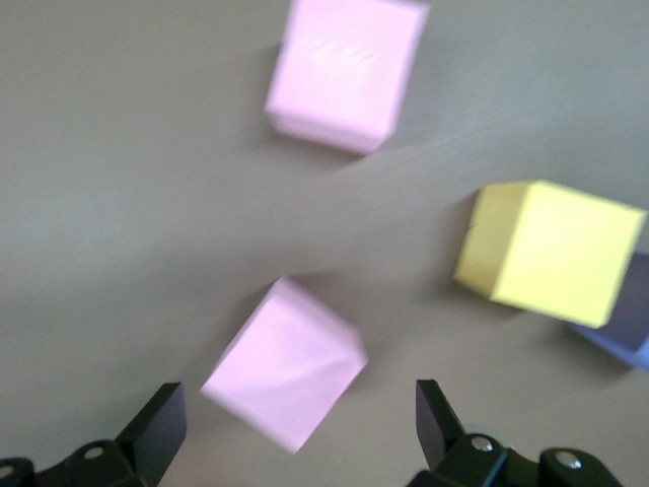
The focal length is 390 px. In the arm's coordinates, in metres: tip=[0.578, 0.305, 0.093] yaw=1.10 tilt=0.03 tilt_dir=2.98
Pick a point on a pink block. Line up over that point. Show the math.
Pink block: at (283, 376)
Spot straight below the gripper: (305, 354)
Offset right in the picture ≈ -0.012 m
Offset up in the picture ≈ -0.012 m
Picture right, in the arm's axes = (cos(yaw), sin(yaw)) = (cos(1.10), sin(1.10)) = (0.454, 0.891)
Picture up, in the arm's axes = (-sin(yaw), cos(yaw)) = (-0.891, 0.454)
Move = offset right * picture right + offset up * picture up = -0.012 * (0.454, 0.891) + (-0.012) * (-0.891, 0.454) = (0.005, -0.016) m
Target = tip + move = (0.578, 0.305) + (0.005, -0.016) = (0.583, 0.289) m
Distance to move = sqrt(0.005^2 + (-0.016)^2) = 0.017 m
Lined up already (within 0.02 m)? 0.017 < 0.02, so yes
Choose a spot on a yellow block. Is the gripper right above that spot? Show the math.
Yellow block: at (547, 254)
Spot straight below the gripper: (305, 354)
Offset right in the picture ≈ 0.122 m
Offset up in the picture ≈ 0.051 m
Picture right, in the arm's axes = (cos(yaw), sin(yaw)) = (cos(1.10), sin(1.10)) = (0.454, 0.891)
Picture up, in the arm's axes = (-sin(yaw), cos(yaw)) = (-0.891, 0.454)
Move = offset right * picture right + offset up * picture up = 0.122 * (0.454, 0.891) + 0.051 * (-0.891, 0.454) = (0.010, 0.132) m
Target = tip + move = (0.578, 0.305) + (0.010, 0.132) = (0.588, 0.437) m
Distance to move = sqrt(0.010^2 + 0.132^2) = 0.132 m
Lined up (within 0.02 m)? 0.132 >= 0.02, so no
